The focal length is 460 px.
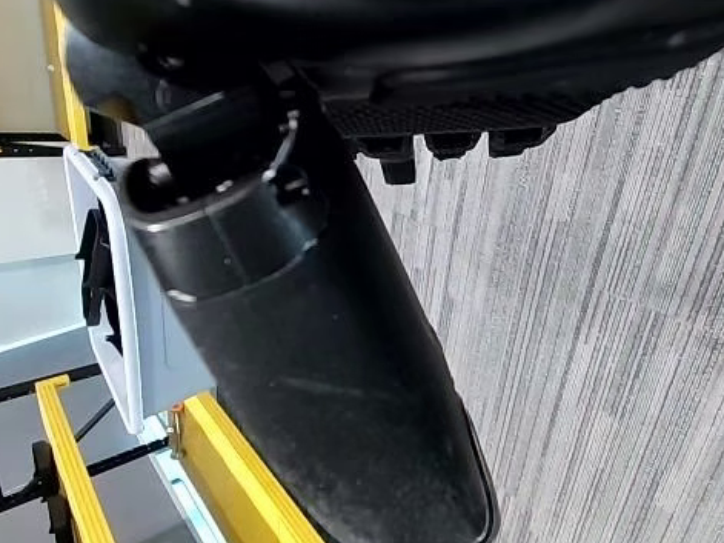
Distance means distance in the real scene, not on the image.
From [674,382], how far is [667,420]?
5.5 cm

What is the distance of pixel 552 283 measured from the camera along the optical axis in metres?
0.670

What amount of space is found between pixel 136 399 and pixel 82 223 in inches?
17.04

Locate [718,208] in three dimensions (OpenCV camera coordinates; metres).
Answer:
(0.406, -0.072, 0.501)

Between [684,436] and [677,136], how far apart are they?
0.379 meters

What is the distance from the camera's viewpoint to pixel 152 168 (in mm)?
63

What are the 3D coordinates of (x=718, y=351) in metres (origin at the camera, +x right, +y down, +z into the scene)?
(0.425, 0.095, 0.531)

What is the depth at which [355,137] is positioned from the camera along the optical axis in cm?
10.1

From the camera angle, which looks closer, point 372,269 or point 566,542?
point 372,269

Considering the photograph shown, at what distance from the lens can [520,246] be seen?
698 mm

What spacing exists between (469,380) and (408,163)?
28.59 inches

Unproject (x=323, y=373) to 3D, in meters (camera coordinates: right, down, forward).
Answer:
(-0.005, 0.013, 0.061)

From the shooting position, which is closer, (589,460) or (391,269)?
(391,269)

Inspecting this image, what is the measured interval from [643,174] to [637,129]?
55mm

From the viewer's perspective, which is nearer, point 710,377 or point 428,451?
point 428,451

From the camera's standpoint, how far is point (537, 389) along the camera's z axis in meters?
0.728

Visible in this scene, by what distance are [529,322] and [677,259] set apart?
0.230m

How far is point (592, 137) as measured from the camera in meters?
0.583

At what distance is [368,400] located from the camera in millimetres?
64

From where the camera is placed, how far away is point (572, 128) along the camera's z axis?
0.600 meters

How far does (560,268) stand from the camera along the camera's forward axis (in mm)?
656

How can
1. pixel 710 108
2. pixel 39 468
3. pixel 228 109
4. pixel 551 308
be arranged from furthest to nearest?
pixel 39 468, pixel 551 308, pixel 710 108, pixel 228 109

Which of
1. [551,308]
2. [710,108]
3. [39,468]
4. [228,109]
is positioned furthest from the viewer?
[39,468]
